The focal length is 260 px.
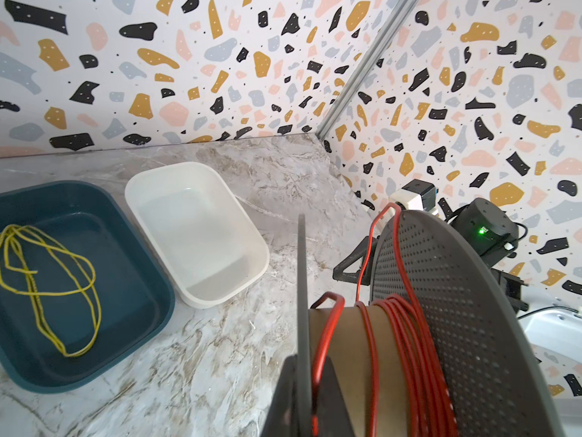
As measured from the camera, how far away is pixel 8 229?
359 millimetres

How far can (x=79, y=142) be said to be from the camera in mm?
495

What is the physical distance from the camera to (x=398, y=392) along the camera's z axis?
0.359ft

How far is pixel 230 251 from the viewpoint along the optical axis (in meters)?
0.519

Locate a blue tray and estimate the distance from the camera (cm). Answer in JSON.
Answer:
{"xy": [139, 315], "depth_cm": 39.7}

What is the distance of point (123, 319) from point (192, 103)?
1.308ft

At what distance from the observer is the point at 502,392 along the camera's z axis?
7.5 centimetres

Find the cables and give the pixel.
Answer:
[418,343]

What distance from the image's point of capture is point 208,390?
0.390 m

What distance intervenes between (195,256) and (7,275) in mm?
227

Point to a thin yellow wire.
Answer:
(50, 294)

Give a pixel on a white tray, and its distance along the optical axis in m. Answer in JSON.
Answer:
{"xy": [254, 244], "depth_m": 0.503}

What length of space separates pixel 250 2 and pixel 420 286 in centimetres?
51.9

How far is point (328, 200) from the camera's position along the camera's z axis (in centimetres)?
73.7

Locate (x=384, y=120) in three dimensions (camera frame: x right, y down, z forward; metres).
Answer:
(0.286, -0.274, 0.760)

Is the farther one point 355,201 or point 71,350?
point 355,201

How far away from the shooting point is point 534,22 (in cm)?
50.0

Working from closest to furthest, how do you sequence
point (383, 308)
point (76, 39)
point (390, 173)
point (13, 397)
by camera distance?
point (383, 308) < point (13, 397) < point (76, 39) < point (390, 173)

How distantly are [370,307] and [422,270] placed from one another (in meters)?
0.034

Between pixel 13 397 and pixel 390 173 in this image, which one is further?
pixel 390 173

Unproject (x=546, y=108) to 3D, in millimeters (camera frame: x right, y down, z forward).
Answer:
(549, -221, 514)
